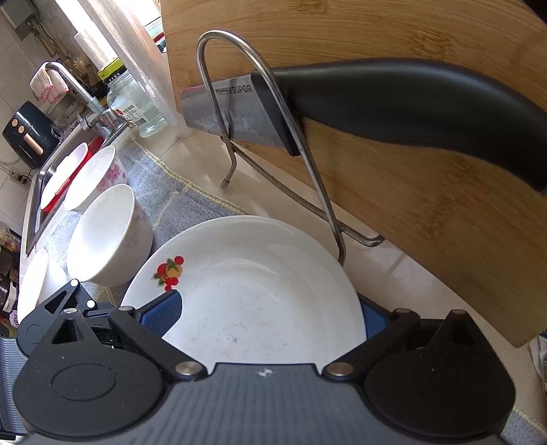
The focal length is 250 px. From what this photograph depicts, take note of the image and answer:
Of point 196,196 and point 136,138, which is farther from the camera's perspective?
point 136,138

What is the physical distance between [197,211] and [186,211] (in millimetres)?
13

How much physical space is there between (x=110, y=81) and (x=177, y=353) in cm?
41.8

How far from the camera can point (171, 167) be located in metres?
0.299

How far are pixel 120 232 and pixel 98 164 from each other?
7.85 inches

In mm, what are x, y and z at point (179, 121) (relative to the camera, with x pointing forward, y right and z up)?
(313, -126, 138)

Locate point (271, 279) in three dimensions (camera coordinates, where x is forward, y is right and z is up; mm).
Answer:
(164, -1, -37)

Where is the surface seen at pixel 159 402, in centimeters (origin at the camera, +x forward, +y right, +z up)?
(4.1, -2.4, -3.8)

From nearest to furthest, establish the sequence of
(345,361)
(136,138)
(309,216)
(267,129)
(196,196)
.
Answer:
(345,361) → (267,129) → (309,216) → (196,196) → (136,138)

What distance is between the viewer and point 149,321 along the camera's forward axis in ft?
0.293

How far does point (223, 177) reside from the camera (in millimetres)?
254

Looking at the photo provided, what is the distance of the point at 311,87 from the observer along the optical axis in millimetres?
84

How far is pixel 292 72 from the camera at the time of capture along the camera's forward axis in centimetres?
8.8

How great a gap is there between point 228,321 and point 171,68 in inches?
9.80

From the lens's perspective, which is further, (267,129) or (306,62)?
(267,129)

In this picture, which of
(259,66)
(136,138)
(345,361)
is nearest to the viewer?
(345,361)

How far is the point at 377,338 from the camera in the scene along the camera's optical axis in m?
0.070

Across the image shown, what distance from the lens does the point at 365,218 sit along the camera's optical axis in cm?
12.0

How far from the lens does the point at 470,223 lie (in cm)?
7.4

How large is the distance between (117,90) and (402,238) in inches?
16.72

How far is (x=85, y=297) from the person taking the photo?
166 mm

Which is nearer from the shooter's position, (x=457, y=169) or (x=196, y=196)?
(x=457, y=169)

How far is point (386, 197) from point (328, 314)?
0.065m
